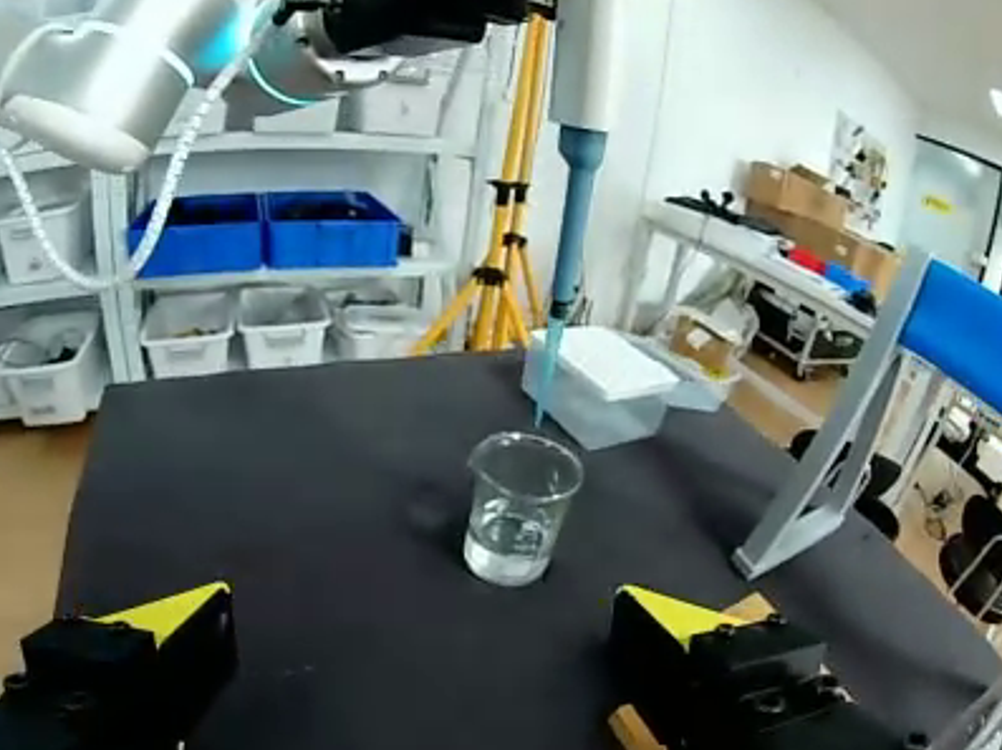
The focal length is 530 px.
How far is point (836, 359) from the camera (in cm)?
270.3
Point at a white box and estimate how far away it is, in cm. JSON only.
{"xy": [278, 309], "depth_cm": 195.4}
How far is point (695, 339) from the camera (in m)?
2.034
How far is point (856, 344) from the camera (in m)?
2.769
